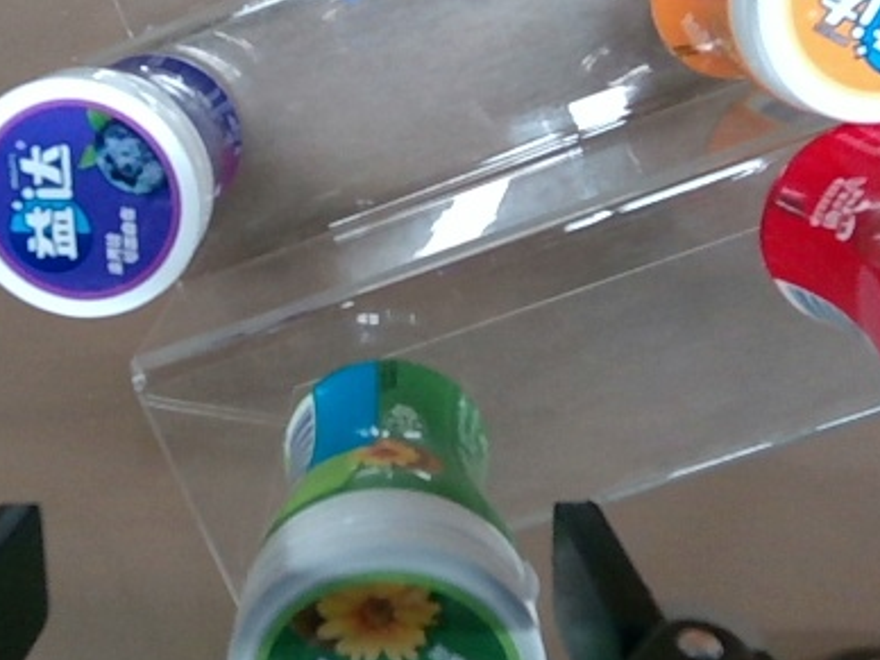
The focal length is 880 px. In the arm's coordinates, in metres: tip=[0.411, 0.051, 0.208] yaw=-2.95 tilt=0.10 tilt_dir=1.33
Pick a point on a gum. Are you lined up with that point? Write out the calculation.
Gum: at (384, 633)
Going straight down, the gripper lands at: (306, 512)
Offset right in the image ~ 0.013 m
Offset up in the image ~ -0.015 m
Image right, in the arm's axes = (cos(yaw), sin(yaw)) = (cos(-2.95), sin(-2.95)) = (-0.982, -0.190)
Image up, in the arm's axes = (-sin(yaw), cos(yaw)) = (0.190, -0.982)
Move = offset right * image right + offset up * image up = 0.013 * (-0.982, -0.190) + (-0.015) * (0.190, -0.982) = (-0.016, 0.012) m
Target = tip + move = (0.411, 0.051) + (-0.016, 0.012) = (0.395, 0.063) m
Distance to move = sqrt((-0.016)**2 + 0.012**2) = 0.02000 m
Lined up (within 0.02 m)? 0.02000 >= 0.02, so no
